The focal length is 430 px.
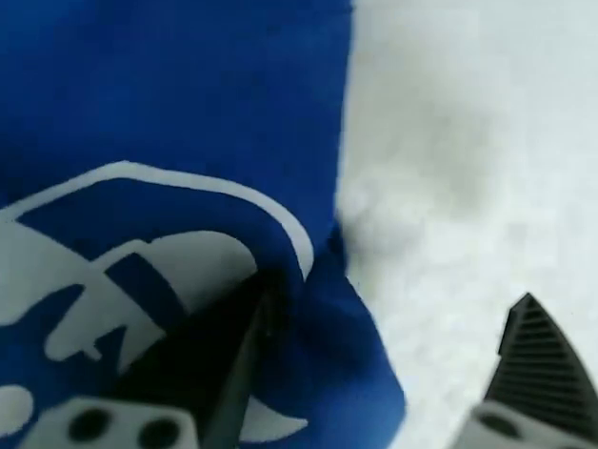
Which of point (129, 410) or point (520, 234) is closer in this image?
point (129, 410)

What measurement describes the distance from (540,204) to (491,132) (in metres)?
0.031

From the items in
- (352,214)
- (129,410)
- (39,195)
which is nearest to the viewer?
(129,410)

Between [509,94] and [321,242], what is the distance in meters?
0.077

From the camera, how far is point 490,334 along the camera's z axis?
0.162 m

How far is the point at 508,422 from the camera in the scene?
2.96 inches

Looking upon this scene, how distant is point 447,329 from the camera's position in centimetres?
16.2

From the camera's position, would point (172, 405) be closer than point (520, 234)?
Yes

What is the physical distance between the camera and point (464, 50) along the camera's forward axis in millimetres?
136

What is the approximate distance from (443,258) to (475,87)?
5.8 centimetres

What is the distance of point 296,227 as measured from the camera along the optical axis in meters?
0.137

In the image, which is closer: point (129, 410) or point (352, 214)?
point (129, 410)

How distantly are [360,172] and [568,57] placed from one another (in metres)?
0.074

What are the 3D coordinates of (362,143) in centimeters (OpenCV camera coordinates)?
(2.1, -2.7, 14.3)

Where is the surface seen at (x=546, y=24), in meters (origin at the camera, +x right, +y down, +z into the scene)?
(0.077, -0.062, 0.135)

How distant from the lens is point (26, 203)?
0.398 feet

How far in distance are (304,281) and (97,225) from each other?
64 mm

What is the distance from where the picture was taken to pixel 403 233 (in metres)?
0.152

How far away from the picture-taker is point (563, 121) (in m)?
0.143

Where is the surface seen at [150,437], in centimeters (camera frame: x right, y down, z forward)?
(-2.5, 3.5, 7.2)

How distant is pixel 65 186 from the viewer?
0.401 ft

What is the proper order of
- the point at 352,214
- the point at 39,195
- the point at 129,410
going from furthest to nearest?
the point at 352,214 → the point at 39,195 → the point at 129,410

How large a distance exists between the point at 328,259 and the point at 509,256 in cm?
6.6
